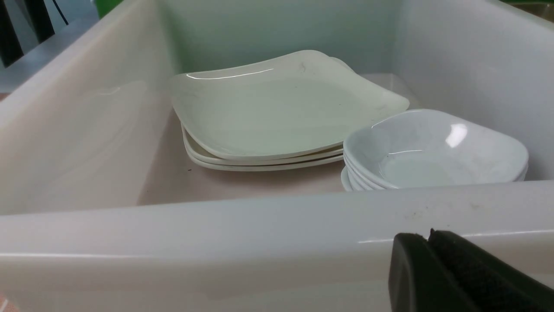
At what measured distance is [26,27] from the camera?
80.8 cm

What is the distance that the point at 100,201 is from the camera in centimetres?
30.6

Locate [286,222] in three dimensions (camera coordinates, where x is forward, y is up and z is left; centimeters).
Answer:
(13.7, -2.2, -0.3)

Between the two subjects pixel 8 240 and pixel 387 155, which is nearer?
pixel 8 240

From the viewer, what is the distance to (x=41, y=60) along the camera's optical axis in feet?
2.373

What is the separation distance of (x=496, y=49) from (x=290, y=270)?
338 mm

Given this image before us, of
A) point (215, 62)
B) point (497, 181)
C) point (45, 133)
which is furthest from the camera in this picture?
point (215, 62)

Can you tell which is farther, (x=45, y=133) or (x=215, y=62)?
(x=215, y=62)

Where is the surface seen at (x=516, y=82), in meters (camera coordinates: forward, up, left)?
(0.340, 0.068, -0.206)

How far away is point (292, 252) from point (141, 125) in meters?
0.325

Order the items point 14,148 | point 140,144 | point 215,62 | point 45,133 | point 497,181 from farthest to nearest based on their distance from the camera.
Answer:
point 215,62 → point 140,144 → point 497,181 → point 45,133 → point 14,148

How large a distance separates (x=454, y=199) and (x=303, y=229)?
0.186ft

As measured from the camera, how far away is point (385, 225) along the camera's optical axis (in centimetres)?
13.4

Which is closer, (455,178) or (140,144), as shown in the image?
(455,178)

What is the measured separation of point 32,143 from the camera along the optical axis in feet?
0.766

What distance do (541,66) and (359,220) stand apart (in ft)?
0.880

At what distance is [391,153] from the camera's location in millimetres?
352

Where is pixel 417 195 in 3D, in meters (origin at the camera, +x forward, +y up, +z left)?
(0.145, -0.013, -0.052)

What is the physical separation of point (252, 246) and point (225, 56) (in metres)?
0.493

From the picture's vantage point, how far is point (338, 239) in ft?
0.428

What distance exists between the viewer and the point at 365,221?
136 millimetres

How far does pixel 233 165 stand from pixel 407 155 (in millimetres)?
158

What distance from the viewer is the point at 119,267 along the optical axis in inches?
5.11
